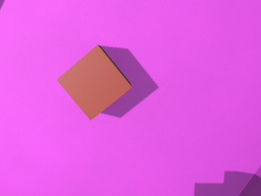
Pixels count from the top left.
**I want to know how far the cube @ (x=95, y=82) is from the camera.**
About 18.8 cm

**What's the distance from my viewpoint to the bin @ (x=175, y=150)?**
About 22.6 cm

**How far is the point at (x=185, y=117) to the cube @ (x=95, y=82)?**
About 6.9 cm

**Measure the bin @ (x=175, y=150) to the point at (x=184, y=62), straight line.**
About 5.7 cm

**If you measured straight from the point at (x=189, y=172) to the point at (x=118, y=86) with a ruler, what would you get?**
About 8.3 cm

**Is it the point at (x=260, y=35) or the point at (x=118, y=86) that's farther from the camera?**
The point at (x=260, y=35)

